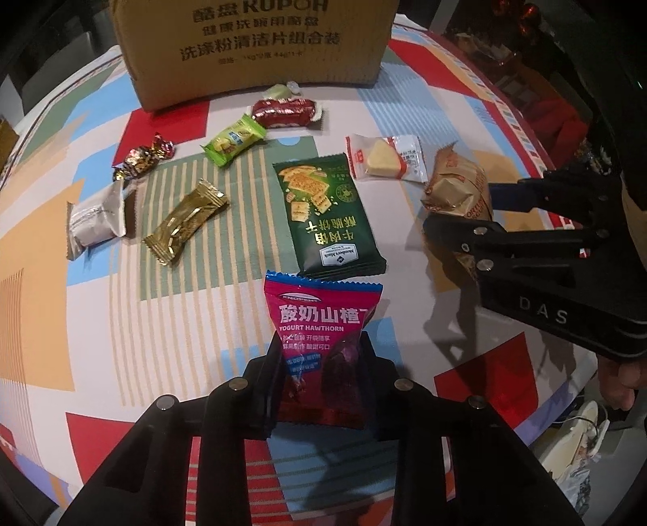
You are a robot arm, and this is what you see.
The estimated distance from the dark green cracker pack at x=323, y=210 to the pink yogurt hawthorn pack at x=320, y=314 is 6.6 cm.
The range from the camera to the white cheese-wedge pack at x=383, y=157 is 16.2 cm.
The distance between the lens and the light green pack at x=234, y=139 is 14.7 cm.
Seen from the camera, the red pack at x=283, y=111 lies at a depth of 15.7 cm.
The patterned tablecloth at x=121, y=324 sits 12.0 cm from the camera.
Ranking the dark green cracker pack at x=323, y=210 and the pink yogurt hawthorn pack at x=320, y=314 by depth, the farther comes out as the dark green cracker pack.
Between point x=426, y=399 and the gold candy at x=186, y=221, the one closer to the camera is point x=426, y=399.
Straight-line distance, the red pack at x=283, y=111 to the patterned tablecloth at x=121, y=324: 18.8 cm.
